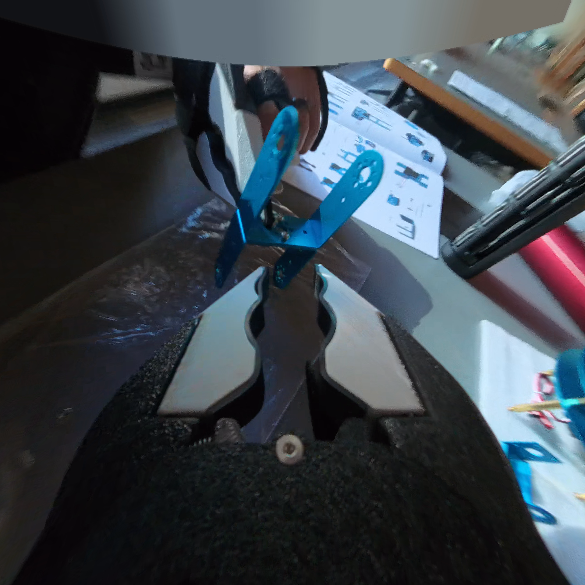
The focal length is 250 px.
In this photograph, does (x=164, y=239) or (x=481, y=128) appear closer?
(x=164, y=239)

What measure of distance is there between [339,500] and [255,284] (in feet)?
0.278

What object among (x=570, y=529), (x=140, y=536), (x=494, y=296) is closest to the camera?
(x=140, y=536)

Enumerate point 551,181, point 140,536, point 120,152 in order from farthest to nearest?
1. point 120,152
2. point 551,181
3. point 140,536

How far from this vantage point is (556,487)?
0.647 feet

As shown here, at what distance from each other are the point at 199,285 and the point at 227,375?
0.149 metres

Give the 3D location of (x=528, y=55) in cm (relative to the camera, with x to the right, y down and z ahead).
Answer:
(301.7, -303.6, 314.2)

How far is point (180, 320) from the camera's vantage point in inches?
7.33

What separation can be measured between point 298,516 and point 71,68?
0.893 feet

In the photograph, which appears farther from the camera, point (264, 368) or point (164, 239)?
point (164, 239)

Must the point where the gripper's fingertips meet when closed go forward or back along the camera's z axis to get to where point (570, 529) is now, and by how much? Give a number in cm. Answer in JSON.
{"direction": "forward", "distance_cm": 3.1}

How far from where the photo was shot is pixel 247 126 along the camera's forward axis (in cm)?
14.4

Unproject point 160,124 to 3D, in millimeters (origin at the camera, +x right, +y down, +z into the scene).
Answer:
(-755, -961, 1403)

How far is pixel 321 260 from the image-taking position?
257 millimetres

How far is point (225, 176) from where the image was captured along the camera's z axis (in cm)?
16.8

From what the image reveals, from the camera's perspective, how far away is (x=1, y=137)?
0.636 ft

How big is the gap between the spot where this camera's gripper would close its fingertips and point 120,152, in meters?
0.241

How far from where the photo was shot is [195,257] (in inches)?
8.52

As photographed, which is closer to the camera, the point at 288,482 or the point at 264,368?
the point at 288,482

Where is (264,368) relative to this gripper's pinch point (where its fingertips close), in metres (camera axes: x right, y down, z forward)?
(-0.020, 0.073, 0.034)

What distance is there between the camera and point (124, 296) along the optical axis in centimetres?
18.3

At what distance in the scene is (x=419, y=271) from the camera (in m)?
0.293

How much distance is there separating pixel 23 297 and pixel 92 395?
8.4 cm

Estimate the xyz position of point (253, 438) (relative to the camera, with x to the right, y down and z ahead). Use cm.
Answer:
(-2.6, 9.6, 16.1)

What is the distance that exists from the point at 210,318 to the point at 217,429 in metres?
0.043

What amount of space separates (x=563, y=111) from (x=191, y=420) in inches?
77.89

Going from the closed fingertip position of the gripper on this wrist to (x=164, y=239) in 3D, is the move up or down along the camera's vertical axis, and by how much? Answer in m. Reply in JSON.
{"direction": "up", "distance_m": 0.032}
